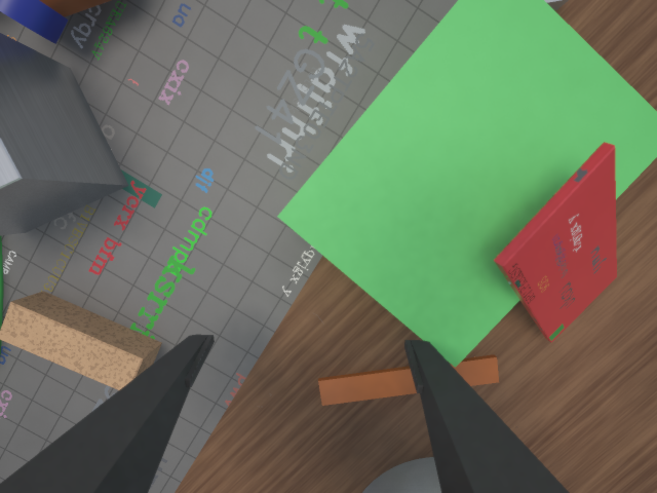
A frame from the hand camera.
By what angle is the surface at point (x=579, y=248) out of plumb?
About 49 degrees.
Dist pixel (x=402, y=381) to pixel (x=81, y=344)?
About 17.9cm.
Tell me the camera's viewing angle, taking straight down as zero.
About 7 degrees.
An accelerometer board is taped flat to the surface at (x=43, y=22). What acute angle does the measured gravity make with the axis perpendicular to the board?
About 72 degrees.
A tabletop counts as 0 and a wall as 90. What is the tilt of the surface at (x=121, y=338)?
About 90 degrees.
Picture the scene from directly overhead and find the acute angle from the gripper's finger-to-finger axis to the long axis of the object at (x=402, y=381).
About 9 degrees.
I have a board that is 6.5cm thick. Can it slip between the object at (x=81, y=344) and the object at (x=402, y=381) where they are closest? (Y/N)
Y.
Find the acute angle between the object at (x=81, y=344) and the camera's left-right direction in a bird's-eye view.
About 25 degrees.
